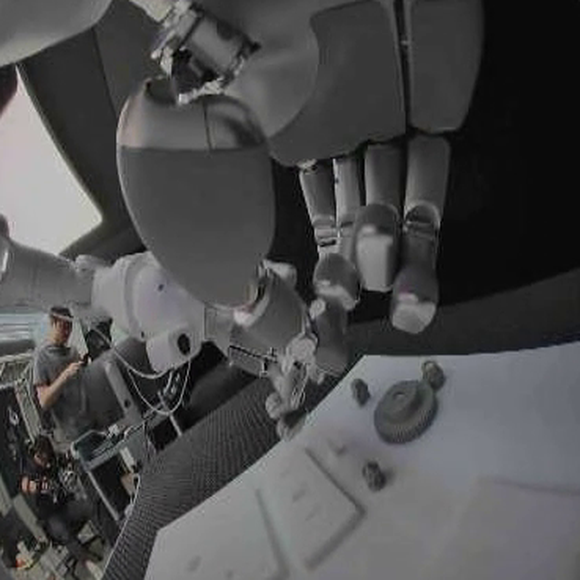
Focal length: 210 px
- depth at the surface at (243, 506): 18.2 cm.
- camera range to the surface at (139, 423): 93.3 cm.
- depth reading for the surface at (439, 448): 11.6 cm.
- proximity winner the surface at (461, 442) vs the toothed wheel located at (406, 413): The surface at (461, 442).
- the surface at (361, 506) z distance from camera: 11.8 cm.
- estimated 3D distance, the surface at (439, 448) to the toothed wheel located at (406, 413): 3.8 cm.
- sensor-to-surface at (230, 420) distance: 46.1 cm.
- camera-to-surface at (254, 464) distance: 25.0 cm.
